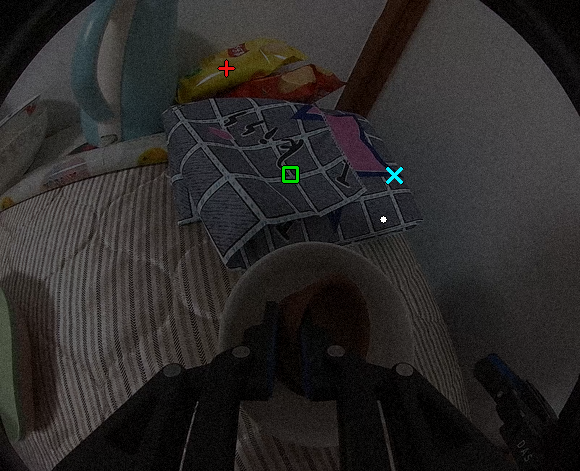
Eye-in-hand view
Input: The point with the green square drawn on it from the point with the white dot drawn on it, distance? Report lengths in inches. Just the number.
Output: 4.4
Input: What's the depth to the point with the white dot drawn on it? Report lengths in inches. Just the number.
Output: 8.9
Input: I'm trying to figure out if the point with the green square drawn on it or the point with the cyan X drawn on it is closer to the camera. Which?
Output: point with the green square drawn on it
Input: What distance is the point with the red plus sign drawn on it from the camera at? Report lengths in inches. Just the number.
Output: 8.3
